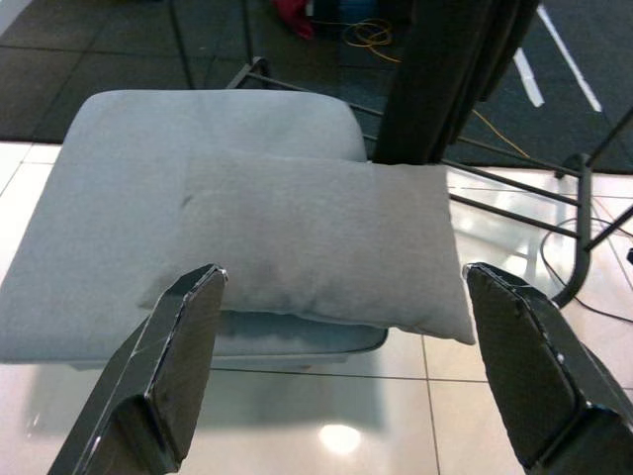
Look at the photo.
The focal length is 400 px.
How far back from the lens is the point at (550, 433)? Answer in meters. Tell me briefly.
0.072 m.

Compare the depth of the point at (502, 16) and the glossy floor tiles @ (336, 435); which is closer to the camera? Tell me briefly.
The point at (502, 16) is closer.

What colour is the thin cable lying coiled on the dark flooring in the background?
Yellow-orange.

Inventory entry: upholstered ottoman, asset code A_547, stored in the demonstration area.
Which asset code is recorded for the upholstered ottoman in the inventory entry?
A_547

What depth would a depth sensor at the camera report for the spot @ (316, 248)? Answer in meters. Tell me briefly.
Estimated at 0.494 m.

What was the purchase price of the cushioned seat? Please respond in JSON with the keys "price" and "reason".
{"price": null, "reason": "The purchase price cannot be determined from the photo."}

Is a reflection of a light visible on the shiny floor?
Yes, a bright one.

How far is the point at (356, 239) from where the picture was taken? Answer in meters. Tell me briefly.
Roughly 0.507 m.

